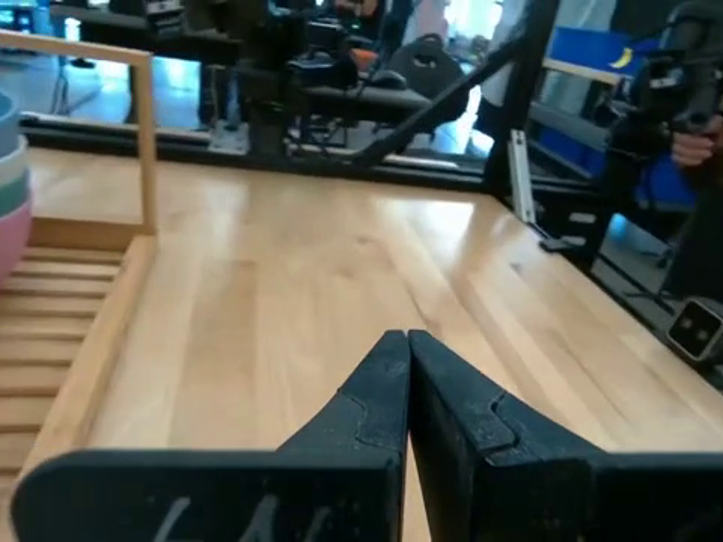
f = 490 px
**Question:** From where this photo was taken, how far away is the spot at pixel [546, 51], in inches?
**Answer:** It's 27.6 in away.

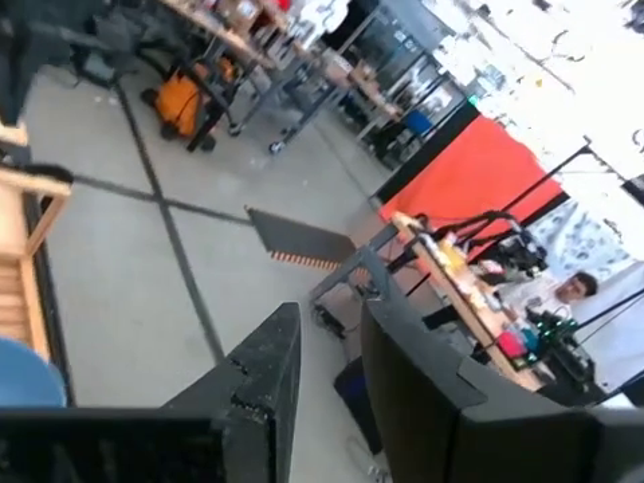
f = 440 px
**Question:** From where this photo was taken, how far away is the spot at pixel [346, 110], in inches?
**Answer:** It's 275.2 in away.

